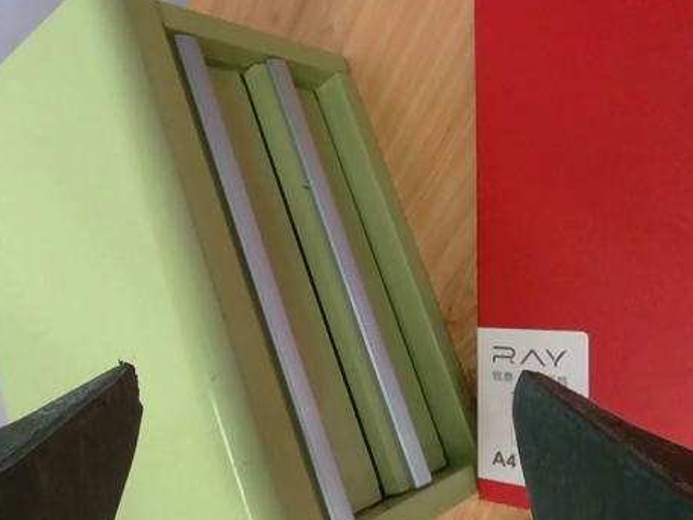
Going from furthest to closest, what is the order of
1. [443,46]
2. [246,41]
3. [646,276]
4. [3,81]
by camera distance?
1. [443,46]
2. [246,41]
3. [3,81]
4. [646,276]

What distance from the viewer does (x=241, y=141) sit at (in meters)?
0.34

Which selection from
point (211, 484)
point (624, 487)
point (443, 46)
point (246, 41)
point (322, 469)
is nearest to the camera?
point (624, 487)

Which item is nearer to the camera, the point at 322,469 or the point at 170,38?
the point at 322,469

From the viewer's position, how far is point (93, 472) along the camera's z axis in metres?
0.12

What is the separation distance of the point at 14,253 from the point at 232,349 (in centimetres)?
13.2

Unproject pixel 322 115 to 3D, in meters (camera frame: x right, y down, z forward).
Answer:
(-0.015, -0.088, 0.412)

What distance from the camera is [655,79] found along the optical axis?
0.29 metres

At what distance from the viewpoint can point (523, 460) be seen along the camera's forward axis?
140 millimetres

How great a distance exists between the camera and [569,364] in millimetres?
315

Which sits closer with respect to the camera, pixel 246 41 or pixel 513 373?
pixel 513 373

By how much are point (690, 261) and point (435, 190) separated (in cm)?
14.9

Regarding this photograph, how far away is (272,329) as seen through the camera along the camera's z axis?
0.29 metres

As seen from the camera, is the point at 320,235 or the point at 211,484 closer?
the point at 211,484

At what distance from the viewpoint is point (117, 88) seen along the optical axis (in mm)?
279

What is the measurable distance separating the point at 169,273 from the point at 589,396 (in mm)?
201

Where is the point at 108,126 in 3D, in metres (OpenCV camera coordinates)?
(-0.101, -0.056, 0.278)

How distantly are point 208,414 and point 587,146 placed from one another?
209 millimetres

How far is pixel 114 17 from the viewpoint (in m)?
0.29

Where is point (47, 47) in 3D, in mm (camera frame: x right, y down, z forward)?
(-136, -96, 300)

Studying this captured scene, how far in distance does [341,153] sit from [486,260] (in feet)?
0.39

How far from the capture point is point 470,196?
377 mm

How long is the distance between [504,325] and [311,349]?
10.0 cm
